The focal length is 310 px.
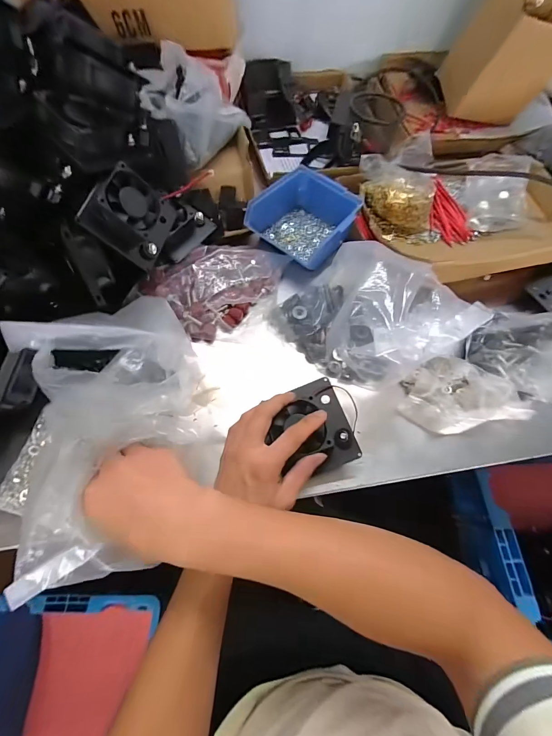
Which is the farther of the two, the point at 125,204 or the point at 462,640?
the point at 125,204

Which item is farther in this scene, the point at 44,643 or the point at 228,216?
the point at 44,643

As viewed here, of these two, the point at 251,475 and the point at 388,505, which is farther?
the point at 388,505

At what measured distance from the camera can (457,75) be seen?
603 millimetres

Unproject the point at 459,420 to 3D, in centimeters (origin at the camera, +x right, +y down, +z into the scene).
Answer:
(21.5, 6.2, 36.8)

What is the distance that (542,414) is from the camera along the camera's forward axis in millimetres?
402

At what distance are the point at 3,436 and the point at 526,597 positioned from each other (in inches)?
28.83

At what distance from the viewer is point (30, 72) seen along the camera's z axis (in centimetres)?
33.1

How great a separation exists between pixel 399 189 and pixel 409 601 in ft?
1.675

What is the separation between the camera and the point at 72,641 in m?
0.869

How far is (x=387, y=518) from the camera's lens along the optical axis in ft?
2.587

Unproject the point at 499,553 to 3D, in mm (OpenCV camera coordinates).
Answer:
(348, 288, 489)

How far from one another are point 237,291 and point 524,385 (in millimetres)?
384

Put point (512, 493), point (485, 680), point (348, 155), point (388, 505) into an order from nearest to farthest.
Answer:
1. point (485, 680)
2. point (348, 155)
3. point (388, 505)
4. point (512, 493)

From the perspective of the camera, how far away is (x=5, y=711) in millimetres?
731

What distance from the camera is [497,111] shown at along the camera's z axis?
2.001ft

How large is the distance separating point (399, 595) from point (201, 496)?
171mm

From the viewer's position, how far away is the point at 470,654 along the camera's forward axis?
20.6 cm

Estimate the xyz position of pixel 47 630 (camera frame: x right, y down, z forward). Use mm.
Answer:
(-616, 711, 849)

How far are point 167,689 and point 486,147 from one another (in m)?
0.883

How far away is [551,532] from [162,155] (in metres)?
1.064

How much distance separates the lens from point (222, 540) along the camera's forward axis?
9.83 inches

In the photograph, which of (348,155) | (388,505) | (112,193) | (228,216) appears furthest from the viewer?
(388,505)
